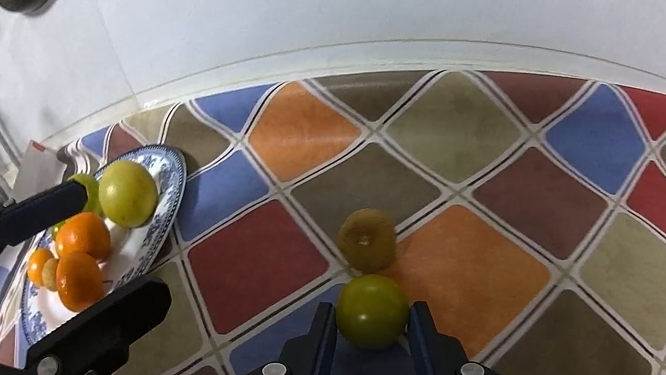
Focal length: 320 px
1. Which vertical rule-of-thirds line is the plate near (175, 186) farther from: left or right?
Right
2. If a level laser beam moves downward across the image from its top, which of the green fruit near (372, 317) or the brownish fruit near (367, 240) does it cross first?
The brownish fruit
